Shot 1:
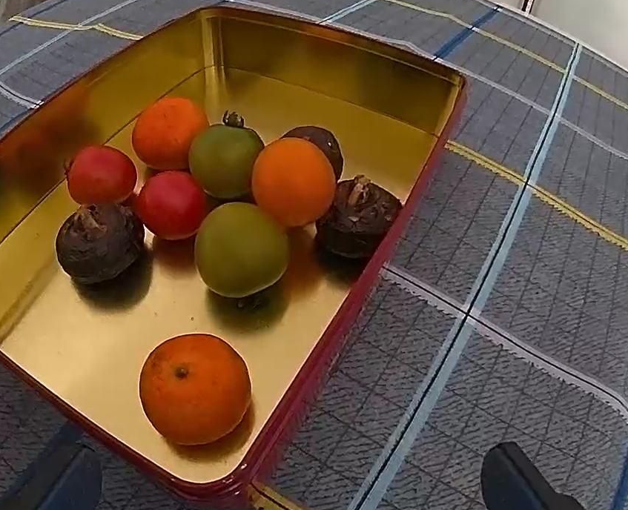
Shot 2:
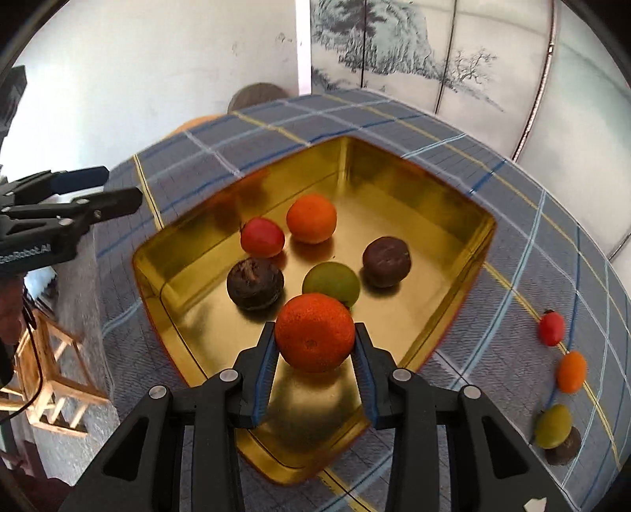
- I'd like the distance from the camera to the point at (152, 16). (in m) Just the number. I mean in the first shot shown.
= 0.369
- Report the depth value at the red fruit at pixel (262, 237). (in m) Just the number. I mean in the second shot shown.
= 0.175
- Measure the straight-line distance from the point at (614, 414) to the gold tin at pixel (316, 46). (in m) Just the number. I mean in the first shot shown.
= 0.255
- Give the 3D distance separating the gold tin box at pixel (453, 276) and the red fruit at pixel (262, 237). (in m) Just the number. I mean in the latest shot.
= 0.162
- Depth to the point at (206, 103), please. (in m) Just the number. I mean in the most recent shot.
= 1.187
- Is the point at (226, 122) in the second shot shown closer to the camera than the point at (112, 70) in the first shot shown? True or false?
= False
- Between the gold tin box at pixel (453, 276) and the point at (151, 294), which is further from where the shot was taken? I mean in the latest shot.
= gold tin box at pixel (453, 276)
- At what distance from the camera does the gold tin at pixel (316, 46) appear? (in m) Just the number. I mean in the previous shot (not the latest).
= 0.258
